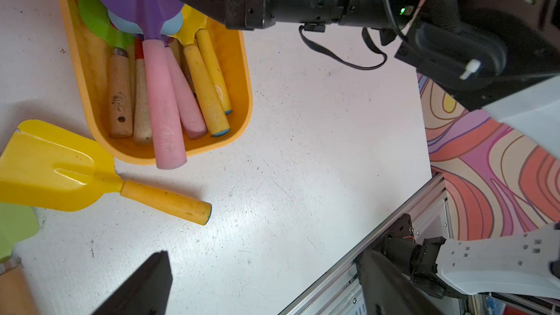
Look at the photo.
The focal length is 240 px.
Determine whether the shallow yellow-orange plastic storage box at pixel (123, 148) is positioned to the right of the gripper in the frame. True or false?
False
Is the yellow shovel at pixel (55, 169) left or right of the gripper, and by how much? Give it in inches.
8.0 inches to the left
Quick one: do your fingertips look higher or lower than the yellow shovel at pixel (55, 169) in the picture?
Lower
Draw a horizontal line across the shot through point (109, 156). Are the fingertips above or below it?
Below
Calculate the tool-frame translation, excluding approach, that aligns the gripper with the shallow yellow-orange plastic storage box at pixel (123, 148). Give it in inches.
5.3 inches to the left, then 1.3 inches down
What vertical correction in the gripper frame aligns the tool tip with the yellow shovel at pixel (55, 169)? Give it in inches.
2.1 inches down
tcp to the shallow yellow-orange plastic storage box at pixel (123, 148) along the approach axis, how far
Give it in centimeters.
13.9 centimeters
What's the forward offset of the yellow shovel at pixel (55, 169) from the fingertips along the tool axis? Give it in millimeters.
134 millimeters
